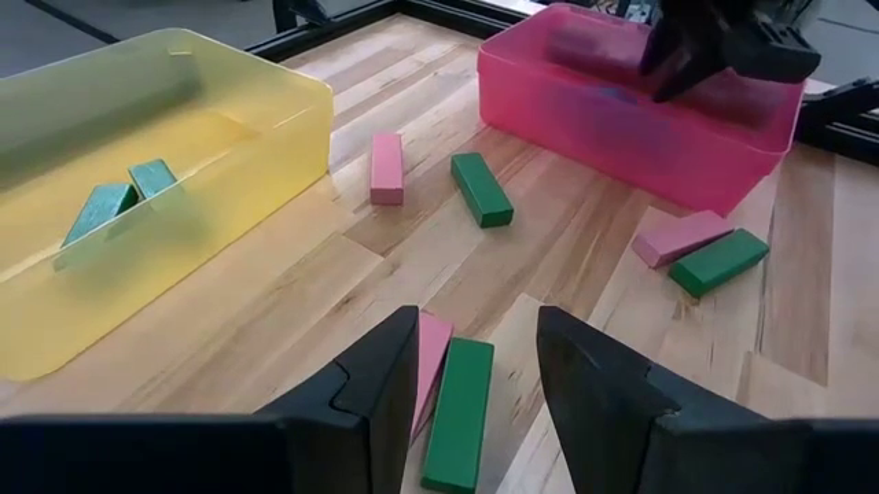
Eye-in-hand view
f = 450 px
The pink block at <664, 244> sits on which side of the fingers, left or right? right
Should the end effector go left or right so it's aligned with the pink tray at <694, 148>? right
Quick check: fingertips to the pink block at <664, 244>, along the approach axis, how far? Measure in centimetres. 20
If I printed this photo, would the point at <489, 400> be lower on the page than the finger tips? Yes
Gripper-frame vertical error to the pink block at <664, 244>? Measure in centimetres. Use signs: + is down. 5
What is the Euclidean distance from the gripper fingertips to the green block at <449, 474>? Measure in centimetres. 12
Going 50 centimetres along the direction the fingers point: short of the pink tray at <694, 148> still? No
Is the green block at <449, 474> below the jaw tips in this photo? Yes
